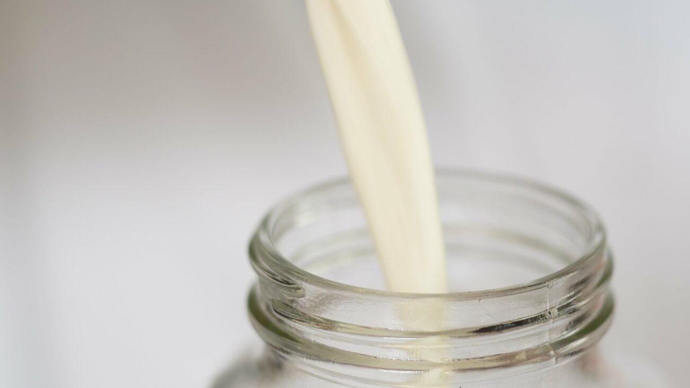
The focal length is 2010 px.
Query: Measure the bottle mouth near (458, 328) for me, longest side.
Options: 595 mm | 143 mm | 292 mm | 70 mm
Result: 70 mm
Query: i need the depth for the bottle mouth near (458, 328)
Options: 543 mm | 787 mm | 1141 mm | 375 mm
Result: 375 mm
